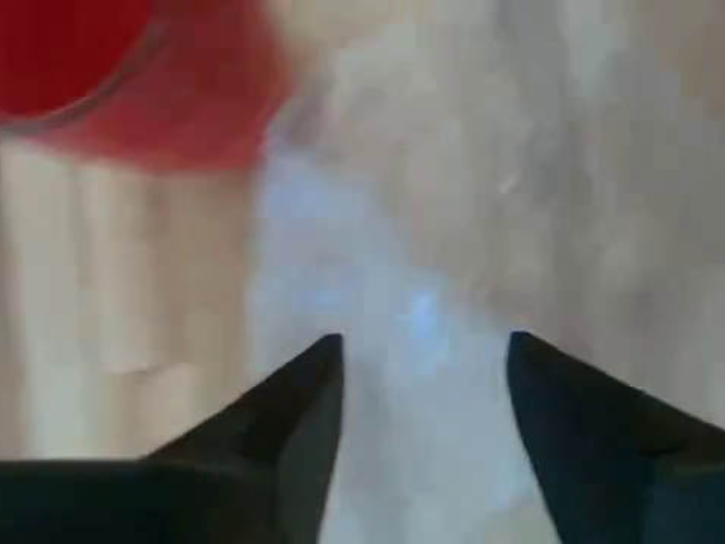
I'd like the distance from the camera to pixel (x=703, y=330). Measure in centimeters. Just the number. 17.9
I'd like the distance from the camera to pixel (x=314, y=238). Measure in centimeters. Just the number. 20.9
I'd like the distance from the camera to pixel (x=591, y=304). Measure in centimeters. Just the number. 18.7
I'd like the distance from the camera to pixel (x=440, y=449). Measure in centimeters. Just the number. 19.5
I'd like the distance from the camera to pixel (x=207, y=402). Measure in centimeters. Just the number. 21.7
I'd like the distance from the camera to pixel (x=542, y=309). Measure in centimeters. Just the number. 19.1
